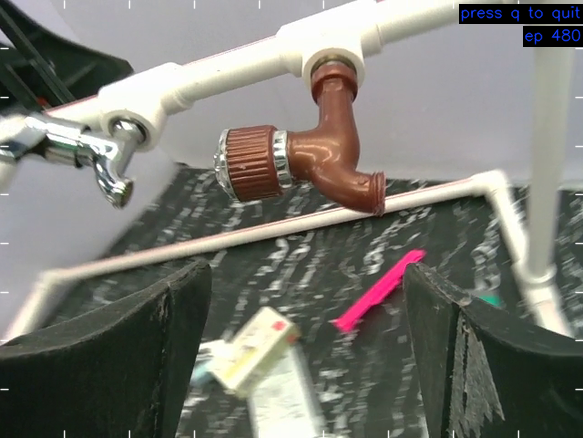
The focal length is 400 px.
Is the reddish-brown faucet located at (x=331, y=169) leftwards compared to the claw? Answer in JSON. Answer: {"result": false}
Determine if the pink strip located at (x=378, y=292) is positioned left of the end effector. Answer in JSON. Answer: {"result": false}
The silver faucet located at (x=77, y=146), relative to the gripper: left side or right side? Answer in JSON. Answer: {"result": "left"}
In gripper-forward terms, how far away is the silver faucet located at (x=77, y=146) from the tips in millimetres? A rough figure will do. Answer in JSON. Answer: {"result_mm": 117}
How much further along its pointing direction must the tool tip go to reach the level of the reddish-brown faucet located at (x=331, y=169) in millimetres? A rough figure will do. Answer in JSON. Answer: {"result_mm": 54}
